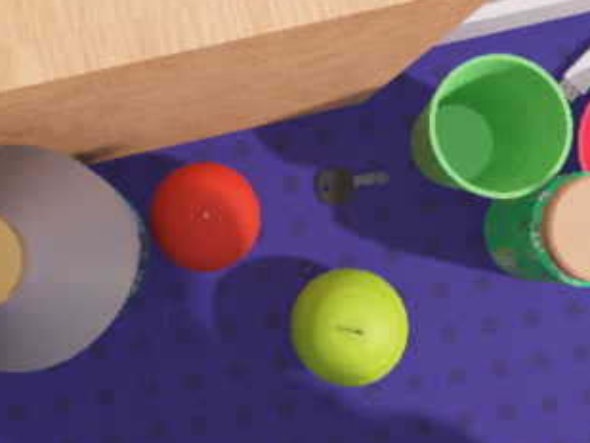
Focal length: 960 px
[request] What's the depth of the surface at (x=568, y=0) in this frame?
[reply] roughly 56 cm
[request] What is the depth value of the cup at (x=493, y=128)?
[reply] roughly 62 cm
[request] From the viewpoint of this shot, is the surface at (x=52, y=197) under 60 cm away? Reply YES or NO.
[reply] YES
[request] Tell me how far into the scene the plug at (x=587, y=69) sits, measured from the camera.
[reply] roughly 63 cm
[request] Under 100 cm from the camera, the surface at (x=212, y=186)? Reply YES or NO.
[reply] YES
